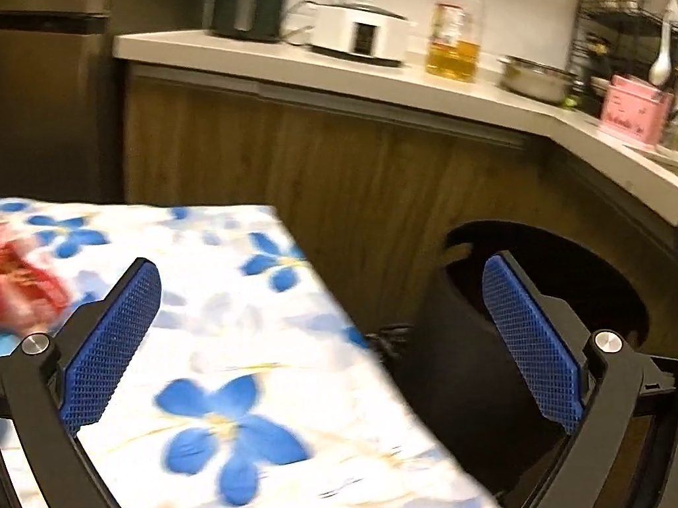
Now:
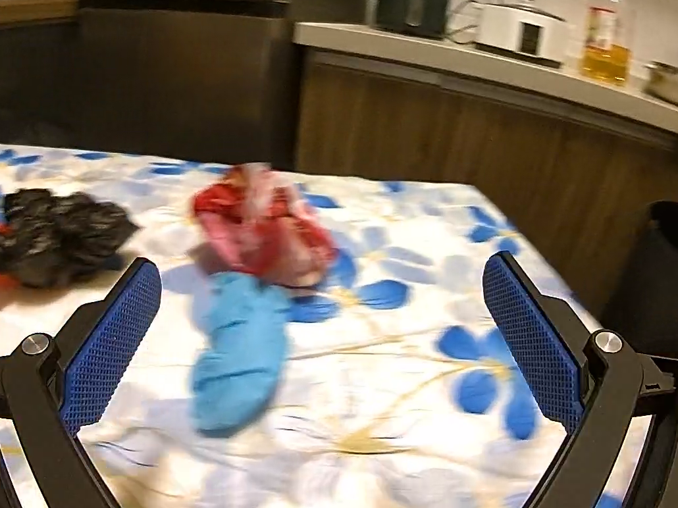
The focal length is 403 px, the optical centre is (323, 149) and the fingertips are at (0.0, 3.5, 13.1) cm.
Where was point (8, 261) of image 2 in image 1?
out of view
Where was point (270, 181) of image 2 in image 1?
[5, 233]
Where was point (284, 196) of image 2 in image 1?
[12, 250]
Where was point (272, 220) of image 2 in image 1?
out of view
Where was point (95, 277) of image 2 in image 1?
out of view
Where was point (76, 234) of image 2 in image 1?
out of view
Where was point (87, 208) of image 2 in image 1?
out of view
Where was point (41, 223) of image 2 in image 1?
out of view
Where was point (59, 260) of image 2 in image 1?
out of view
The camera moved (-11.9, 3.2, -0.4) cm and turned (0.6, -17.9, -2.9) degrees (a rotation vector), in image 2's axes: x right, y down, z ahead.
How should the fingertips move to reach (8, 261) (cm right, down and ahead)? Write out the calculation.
Match in image 1: out of view, so can't triangulate
Estimated depth ~ 18.2 cm
Right of the camera ~ -19.2 cm
Down from the camera ~ 6.9 cm
Offset = (right, down, depth) - fingertips = (-19.2, 6.9, 18.2) - (0.0, 3.5, 13.1) = (-19.2, 3.4, 5.1) cm
Between the fingers? no
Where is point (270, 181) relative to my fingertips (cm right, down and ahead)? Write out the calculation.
Match in image 1: (5, 233)
Lens distortion: too large to triangulate
Estimated depth ~ 27.9 cm
Right of the camera = (x - centre x) * depth / focal length = (270 - 323) * 27.9 / 403 = -3.7 cm
Down from the camera = (y - centre y) * depth / focal length = (181 - 149) * 27.9 / 403 = 2.2 cm
Offset = (right, down, depth) - fingertips = (-3.7, 2.2, 27.9) - (0.0, 3.5, 13.1) = (-3.7, -1.3, 14.8) cm
Between the fingers? no
